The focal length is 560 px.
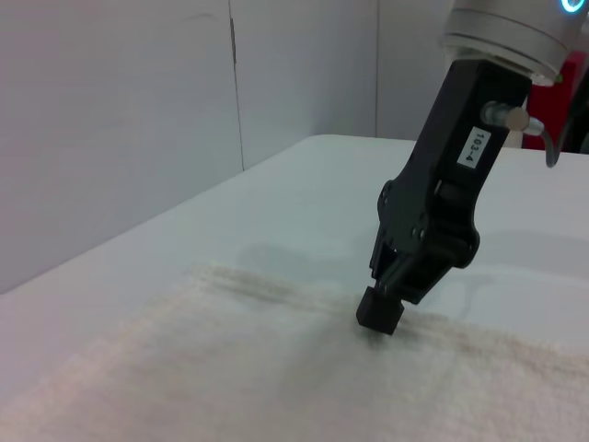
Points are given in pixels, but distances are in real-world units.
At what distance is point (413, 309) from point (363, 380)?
86 millimetres

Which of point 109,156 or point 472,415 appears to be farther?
point 109,156

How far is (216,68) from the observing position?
1.959 ft

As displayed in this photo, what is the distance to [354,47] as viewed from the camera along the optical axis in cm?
88.1

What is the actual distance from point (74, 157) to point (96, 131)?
0.031 metres

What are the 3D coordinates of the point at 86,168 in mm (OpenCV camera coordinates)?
(-169, -46, 472)

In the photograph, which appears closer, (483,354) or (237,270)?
(483,354)

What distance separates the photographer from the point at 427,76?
3.986 feet

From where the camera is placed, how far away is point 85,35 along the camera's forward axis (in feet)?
1.472

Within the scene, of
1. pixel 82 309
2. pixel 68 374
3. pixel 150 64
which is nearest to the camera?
pixel 68 374

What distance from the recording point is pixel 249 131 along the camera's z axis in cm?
67.1

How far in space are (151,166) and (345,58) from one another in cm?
43.4

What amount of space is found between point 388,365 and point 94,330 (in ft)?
0.680

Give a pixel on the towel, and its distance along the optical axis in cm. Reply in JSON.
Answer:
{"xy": [231, 388], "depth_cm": 32.9}

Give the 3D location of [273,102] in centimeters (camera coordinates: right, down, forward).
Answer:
(-1.8, -15.2, 70.7)

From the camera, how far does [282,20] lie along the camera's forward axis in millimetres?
693

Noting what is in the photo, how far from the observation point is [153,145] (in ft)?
1.761

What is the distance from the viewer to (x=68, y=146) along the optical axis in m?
0.454
